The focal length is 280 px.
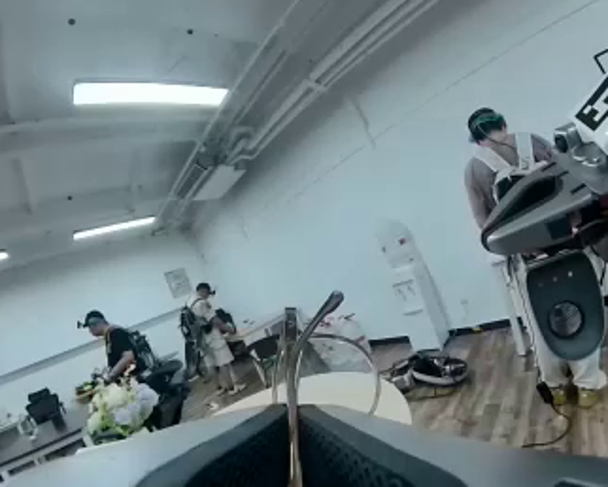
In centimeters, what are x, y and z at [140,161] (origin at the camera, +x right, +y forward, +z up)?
(-212.7, 336.9, 111.9)

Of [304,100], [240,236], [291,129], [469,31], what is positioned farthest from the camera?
[240,236]

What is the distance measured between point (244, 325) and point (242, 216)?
1.65m

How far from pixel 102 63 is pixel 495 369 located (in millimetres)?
3935

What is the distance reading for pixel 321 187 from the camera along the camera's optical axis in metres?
3.25

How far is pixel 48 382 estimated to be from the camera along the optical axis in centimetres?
300.3

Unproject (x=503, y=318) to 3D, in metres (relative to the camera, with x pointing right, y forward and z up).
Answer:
(1.786, 2.225, -0.633)

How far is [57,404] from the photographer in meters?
2.71

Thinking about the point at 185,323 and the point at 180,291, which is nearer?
the point at 185,323

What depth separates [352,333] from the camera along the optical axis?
3058mm

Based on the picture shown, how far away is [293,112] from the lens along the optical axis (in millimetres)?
2829

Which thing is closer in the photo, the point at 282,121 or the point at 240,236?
the point at 282,121

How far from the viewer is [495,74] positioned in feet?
6.27

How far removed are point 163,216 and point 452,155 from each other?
441.8 centimetres

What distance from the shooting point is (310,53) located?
2.76 metres

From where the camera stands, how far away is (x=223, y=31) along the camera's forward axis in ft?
7.56

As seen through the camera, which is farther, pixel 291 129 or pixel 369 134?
pixel 291 129

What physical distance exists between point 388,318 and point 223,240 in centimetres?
302.7

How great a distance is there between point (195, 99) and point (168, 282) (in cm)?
374.0

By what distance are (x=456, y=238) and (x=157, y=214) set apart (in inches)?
157.87

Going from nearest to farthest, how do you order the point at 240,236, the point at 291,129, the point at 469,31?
the point at 469,31
the point at 291,129
the point at 240,236

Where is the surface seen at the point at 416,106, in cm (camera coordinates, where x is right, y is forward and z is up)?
(101.7, 240.0, 124.3)

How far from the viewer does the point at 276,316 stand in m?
3.79
